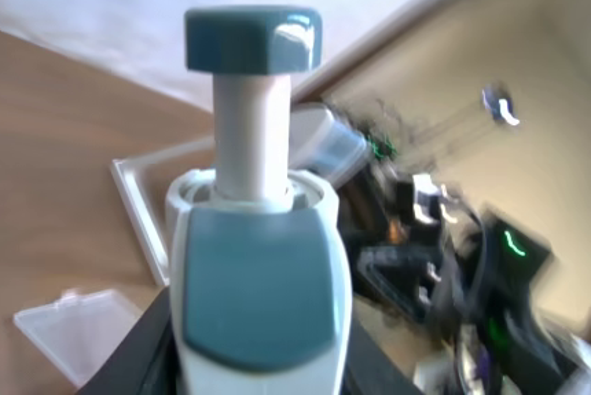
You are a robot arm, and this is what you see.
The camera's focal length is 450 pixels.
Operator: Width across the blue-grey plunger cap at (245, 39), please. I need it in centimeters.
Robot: 1.0 centimeters.
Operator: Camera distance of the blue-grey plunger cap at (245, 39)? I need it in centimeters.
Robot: 6.7 centimeters.
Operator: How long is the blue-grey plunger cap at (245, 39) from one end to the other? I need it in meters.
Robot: 0.021 meters.
